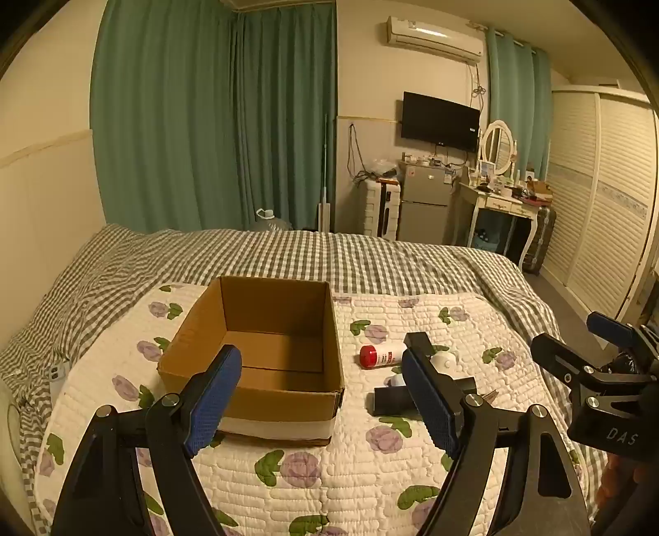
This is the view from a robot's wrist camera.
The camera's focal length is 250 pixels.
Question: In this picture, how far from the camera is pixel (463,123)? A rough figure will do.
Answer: Approximately 1.63 m.

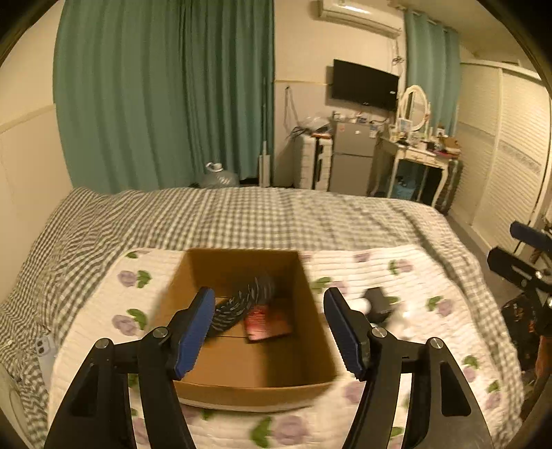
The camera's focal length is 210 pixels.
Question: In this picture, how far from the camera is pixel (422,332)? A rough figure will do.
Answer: Approximately 0.30 m.

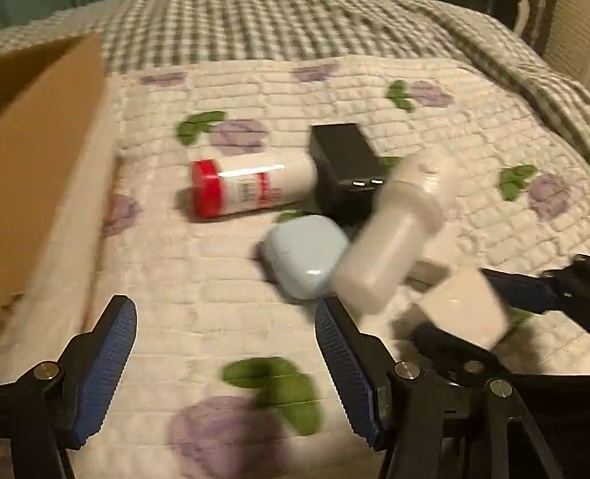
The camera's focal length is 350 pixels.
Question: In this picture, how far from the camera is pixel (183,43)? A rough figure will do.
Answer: Approximately 0.30 m.

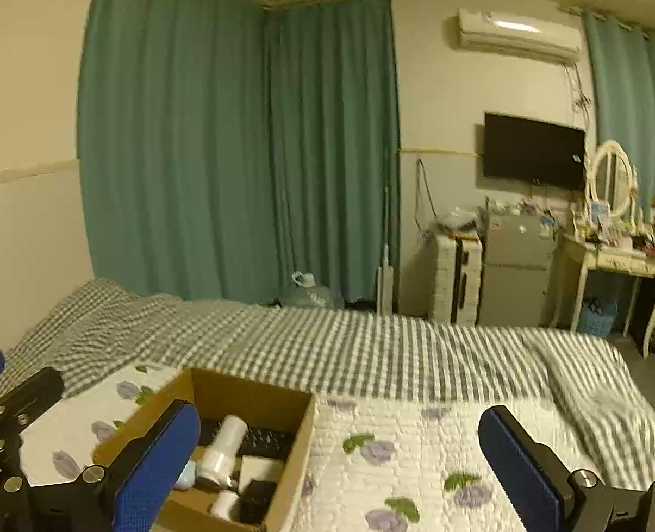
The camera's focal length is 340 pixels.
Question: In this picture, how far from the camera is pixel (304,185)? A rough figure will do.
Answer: Approximately 2.41 m.

